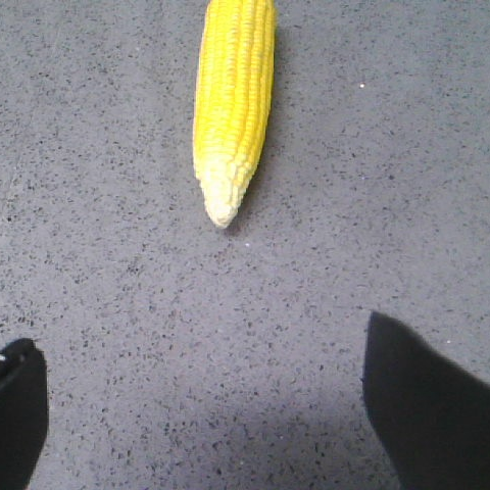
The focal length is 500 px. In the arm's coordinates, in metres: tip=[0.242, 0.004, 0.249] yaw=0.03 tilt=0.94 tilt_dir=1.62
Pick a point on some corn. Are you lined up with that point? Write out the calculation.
Corn: at (237, 50)
Going straight down, the gripper lands at: (222, 467)
Gap right in the image ≈ 0.018 m
Gap up in the image ≈ 0.227 m
Image right, in the arm's axes = (cos(yaw), sin(yaw)) = (cos(0.03), sin(0.03)) = (1.000, 0.030)
Image up, in the arm's axes = (-sin(yaw), cos(yaw)) = (-0.030, 1.000)
Move = gap right · image right + gap up · image up = 0.018 · (1.000, 0.030) + 0.227 · (-0.030, 1.000) = (0.011, 0.228) m
Target = tip + move = (0.242, 0.004) + (0.011, 0.228) = (0.253, 0.232) m
Length of the move = √(0.011² + 0.228²) = 0.228 m
Lined up (within 0.02 m)? 0.228 ≥ 0.02, so no
